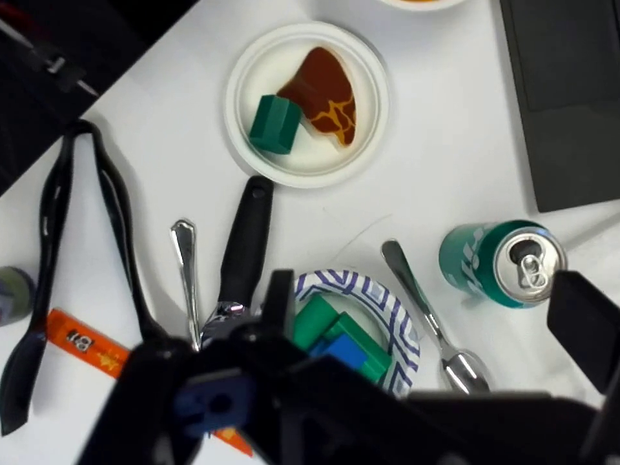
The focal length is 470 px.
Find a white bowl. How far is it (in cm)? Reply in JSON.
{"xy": [404, 336], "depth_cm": 40.7}
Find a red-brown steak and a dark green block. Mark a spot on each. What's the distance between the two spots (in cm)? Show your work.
Red-brown steak: pixel (321, 81), depth: about 43.0 cm
Dark green block: pixel (276, 124), depth: about 40.2 cm
Gap across the image: about 5.9 cm
Depth gap = 43.0 - 40.2 = 2.8 cm
Straight-line distance = sqrt(gap across the image^2 + depth gap^2) = sqrt(5.9^2 + 2.8^2) = 6.5 cm
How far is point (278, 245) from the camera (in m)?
0.44
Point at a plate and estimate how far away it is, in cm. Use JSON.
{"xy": [316, 163], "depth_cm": 44.1}
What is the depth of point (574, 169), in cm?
44.8
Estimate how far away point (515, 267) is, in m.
0.34
